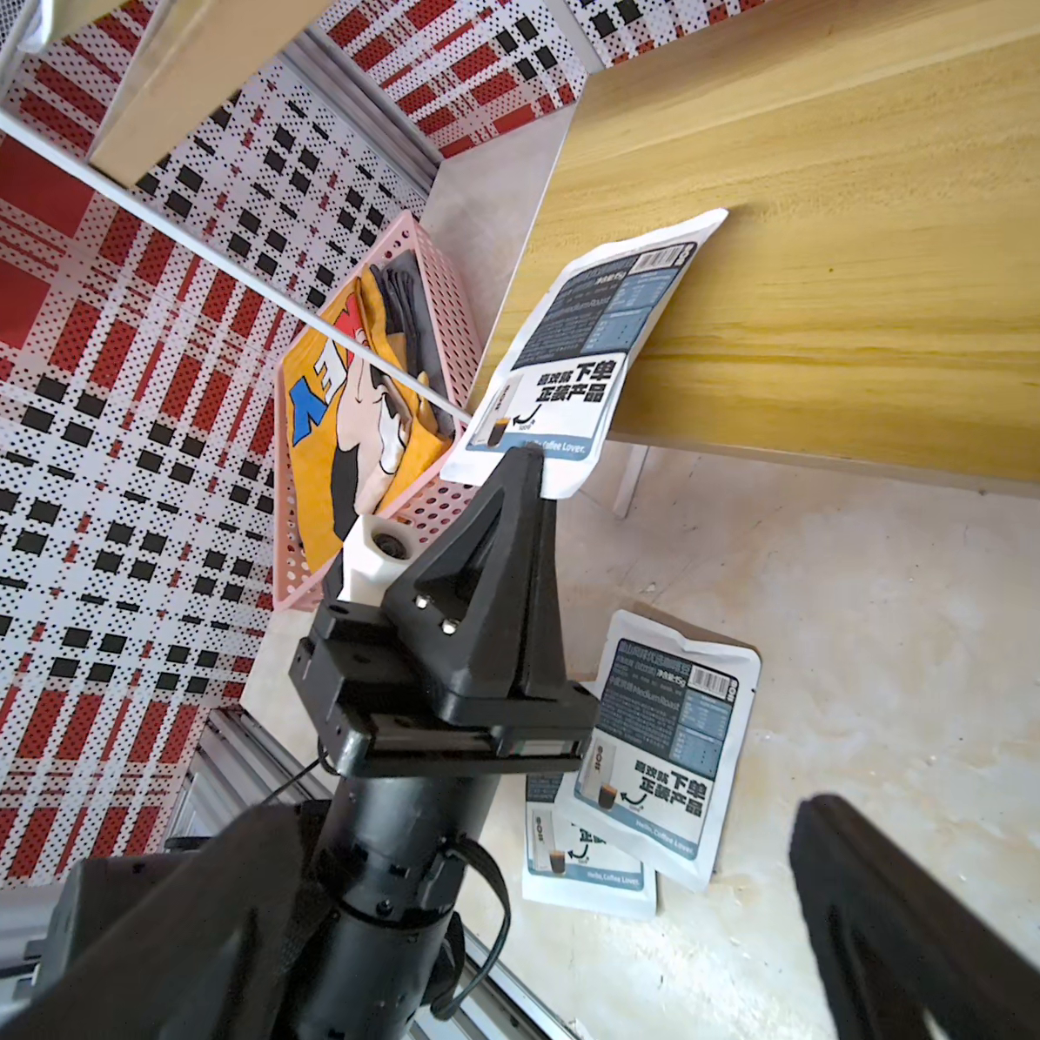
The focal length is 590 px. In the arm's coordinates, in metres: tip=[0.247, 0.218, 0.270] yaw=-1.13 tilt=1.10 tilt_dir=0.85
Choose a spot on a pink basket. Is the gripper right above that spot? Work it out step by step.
Pink basket: at (429, 506)
Spot straight below the gripper: (880, 853)
Gap right in the image ≈ -0.275 m
Gap up in the image ≈ 0.239 m
Image right, in the arm's axes = (cos(yaw), sin(yaw)) = (cos(-1.13), sin(-1.13)) = (0.427, -0.904)
Image up, in the arm's axes = (-sin(yaw), cos(yaw)) = (0.904, 0.427)
Move = gap right × image right + gap up × image up = -0.275 × (0.427, -0.904) + 0.239 × (0.904, 0.427) = (0.099, 0.351) m
Target = tip + move = (0.247, 0.218) + (0.099, 0.351) = (0.346, 0.569) m
Distance to move = √(0.099² + 0.351²) = 0.365 m
Lined up (within 0.02 m)? 0.365 ≥ 0.02, so no
